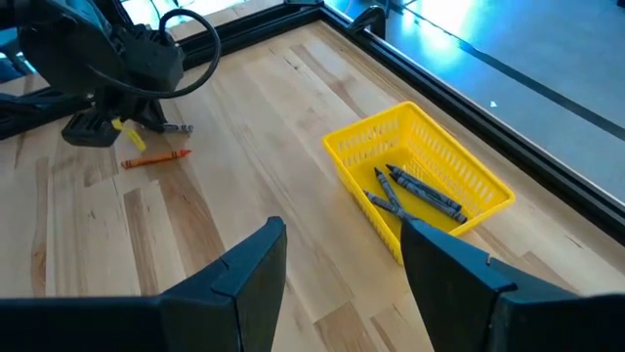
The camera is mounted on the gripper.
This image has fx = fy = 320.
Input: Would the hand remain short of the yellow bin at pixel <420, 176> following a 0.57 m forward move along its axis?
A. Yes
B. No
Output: B.
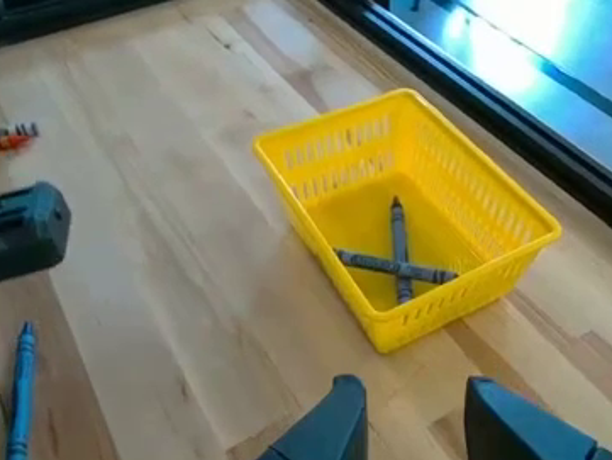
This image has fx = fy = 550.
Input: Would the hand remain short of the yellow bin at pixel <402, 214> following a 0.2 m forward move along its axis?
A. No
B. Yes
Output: B.
